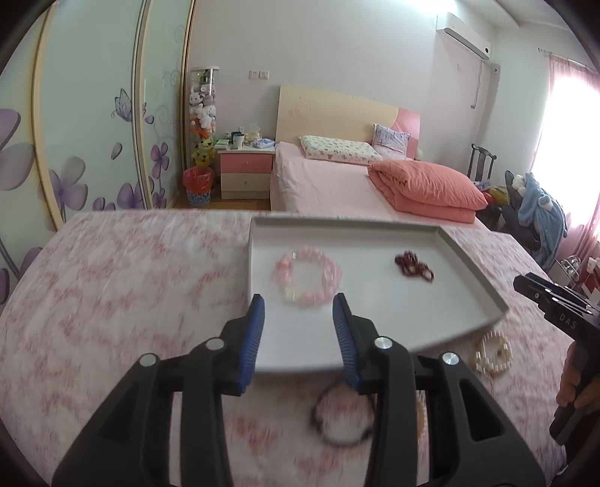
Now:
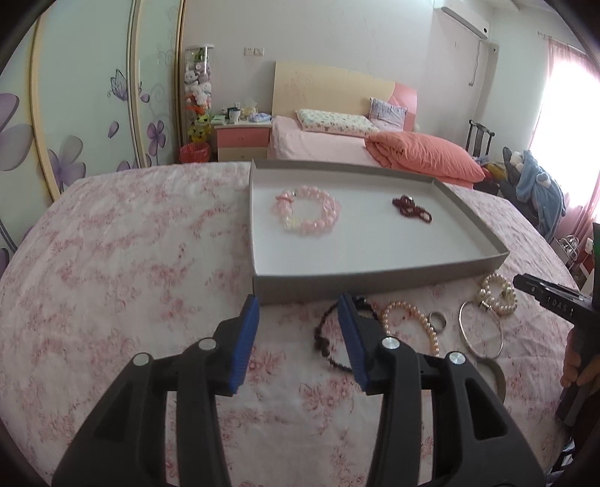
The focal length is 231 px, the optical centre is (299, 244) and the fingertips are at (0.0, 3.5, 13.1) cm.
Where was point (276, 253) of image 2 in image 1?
[275, 330]
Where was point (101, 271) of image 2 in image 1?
[103, 332]
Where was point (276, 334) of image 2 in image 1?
[275, 412]
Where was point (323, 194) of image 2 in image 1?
[324, 257]
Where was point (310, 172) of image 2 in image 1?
[311, 229]
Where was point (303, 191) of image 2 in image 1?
[304, 252]
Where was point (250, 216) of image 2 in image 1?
[249, 284]
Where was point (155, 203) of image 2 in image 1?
[153, 259]
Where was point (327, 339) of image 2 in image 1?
[321, 418]
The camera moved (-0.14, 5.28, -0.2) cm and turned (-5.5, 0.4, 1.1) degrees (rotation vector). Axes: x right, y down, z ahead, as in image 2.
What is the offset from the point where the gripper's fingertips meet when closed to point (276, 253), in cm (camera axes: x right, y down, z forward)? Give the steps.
Match in image 1: (275, 330)
Lens distortion: too large to triangulate
Depth ≈ 21.8 cm
Right of the camera = (x - centre x) × depth / focal length = (276 - 299) × 21.8 / 231 = -2.2 cm
Down from the camera = (y - centre y) × depth / focal length = (253 - 244) × 21.8 / 231 = 0.8 cm
From the fingertips = (right, down, depth) - fingertips = (-2.2, 0.8, 21.8) - (0.0, 3.5, 13.1) = (-2.2, -2.7, 8.7) cm
Would closing now pinch that exact spot? no
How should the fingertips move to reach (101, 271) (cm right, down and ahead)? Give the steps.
Match in image 1: (103, 332)
Lens distortion: too large to triangulate
Depth ≈ 16.9 cm
Right of the camera ≈ -20.1 cm
Down from the camera ≈ 2.7 cm
From the fingertips = (right, down, depth) - fingertips = (-20.1, 2.7, 16.9) - (0.0, 3.5, 13.1) = (-20.1, -0.8, 3.8) cm
Would closing now pinch that exact spot? no
